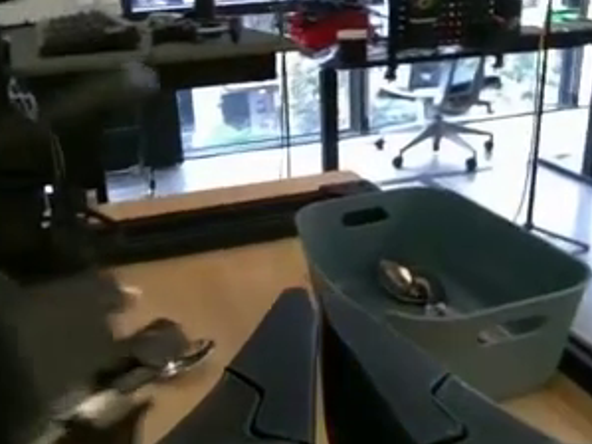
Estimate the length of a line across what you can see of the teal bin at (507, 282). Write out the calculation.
True size ≈ 22.0 cm
Edges: (320, 204), (565, 346)
Apparent size = sqrt((565 - 320)^2 + (346 - 204)^2) = 283 px
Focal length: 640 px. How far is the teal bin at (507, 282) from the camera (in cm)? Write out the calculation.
Distance = focal length * true size / apparent size = 640 * 22.0 / 283 = 49.8 cm
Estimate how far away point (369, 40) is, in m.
2.532
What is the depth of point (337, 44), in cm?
247.6
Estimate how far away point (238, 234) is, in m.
0.668
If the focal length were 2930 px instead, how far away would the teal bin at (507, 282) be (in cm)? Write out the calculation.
Distance = focal length * true size / apparent size = 2930 * 22.0 / 283 = 227.8 cm
